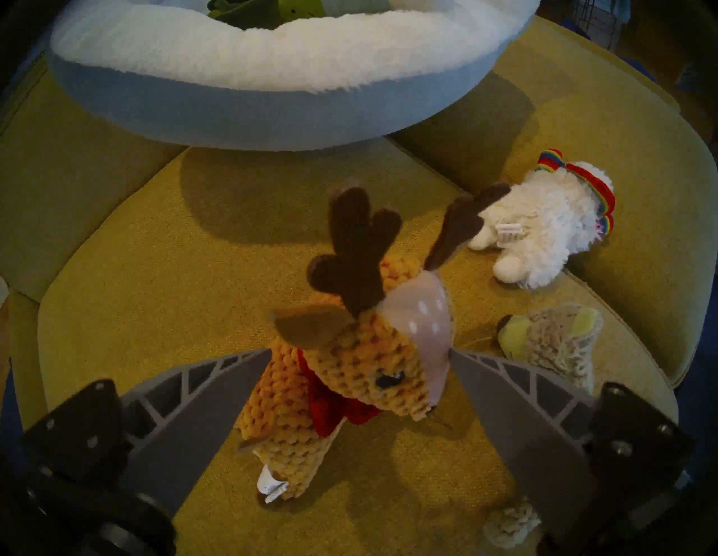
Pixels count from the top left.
Measured from the camera, the surface at (215,79) is 136 millimetres away.
The depth of the surface at (321,542) minus the depth of the surface at (381,373) comes out to 55 millimetres.
The depth at the surface at (473,371) is 90 millimetres.
The depth of the brown reindeer near (351,371) is 97 millimetres.
Along the camera's viewing axis, the surface at (214,143) is 182 millimetres out.
Of the surface at (291,394) and the surface at (621,308), the camera is closer to the surface at (291,394).
The brown reindeer near (351,371) and the surface at (381,373) are 11 millimetres apart.
